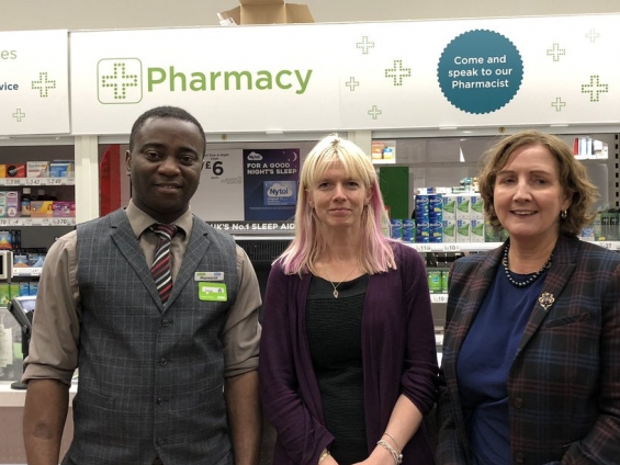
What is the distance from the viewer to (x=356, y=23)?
3.78 meters

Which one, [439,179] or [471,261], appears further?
[439,179]

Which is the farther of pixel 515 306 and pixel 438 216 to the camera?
pixel 438 216

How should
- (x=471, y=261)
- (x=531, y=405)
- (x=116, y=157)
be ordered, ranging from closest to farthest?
(x=531, y=405) → (x=471, y=261) → (x=116, y=157)

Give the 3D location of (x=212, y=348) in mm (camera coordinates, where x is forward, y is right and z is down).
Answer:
(1520, -237, 282)

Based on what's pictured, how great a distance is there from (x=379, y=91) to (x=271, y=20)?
2.71 feet

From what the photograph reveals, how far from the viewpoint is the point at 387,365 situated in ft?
4.75

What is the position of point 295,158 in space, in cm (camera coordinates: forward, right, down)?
(431, -10, -51)

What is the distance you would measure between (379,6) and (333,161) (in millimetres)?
5038

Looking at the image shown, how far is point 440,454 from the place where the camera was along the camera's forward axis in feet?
4.72

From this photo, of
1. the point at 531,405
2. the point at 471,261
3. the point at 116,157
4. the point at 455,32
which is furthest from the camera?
the point at 116,157

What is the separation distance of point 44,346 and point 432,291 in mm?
2842

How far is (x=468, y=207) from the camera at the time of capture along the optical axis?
3943mm

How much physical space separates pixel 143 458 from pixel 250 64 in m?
2.86

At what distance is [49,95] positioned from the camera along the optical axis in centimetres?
395

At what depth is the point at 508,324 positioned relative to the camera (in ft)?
4.52

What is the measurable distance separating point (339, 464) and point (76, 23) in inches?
236

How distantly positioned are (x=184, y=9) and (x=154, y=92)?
271cm

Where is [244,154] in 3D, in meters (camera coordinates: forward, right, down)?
(4.31, -0.45, -0.54)

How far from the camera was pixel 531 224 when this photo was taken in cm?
138

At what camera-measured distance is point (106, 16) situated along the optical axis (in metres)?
6.28

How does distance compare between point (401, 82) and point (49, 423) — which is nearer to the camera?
point (49, 423)

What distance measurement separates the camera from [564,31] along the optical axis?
366 cm
